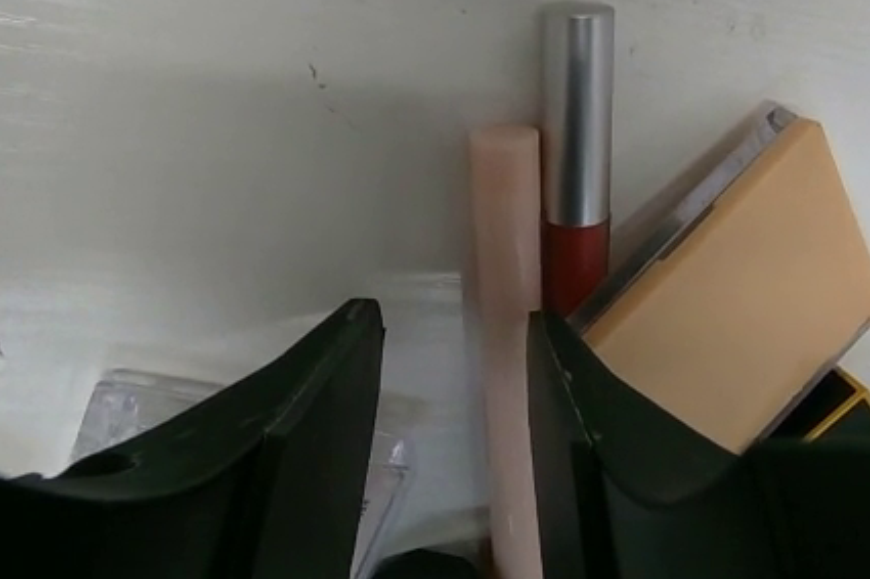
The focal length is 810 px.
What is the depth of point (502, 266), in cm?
15.8
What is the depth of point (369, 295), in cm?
15.8
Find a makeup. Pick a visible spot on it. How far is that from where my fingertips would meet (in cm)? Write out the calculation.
Where the fingertips would meet: at (448, 322), depth ≈ 14.9 cm
Makeup: at (574, 29), depth ≈ 14.5 cm
Ahead = object depth - fingertip depth = 14.5 - 14.9 = -0.4 cm
Right of the fingertips ≈ 2.3 cm
Down from the fingertips ≈ -5.3 cm
Straight-line distance = sqrt(ahead^2 + right^2 + down^2) = sqrt((-0.4)^2 + 2.3^2 + (-5.3)^2) = 5.8 cm
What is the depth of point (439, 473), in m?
0.182
